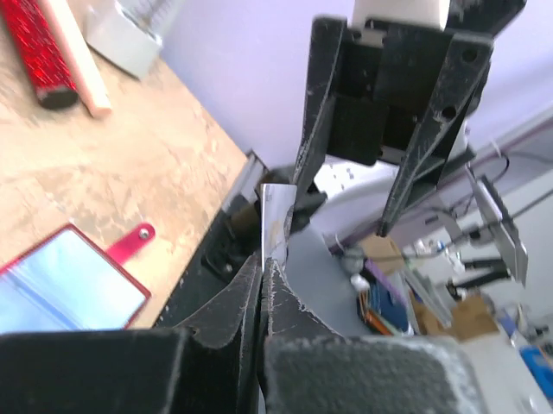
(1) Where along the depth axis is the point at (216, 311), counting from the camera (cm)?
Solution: 8.7 cm
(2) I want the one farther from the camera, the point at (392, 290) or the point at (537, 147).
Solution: The point at (392, 290)
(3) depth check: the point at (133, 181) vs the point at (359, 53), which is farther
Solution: The point at (133, 181)
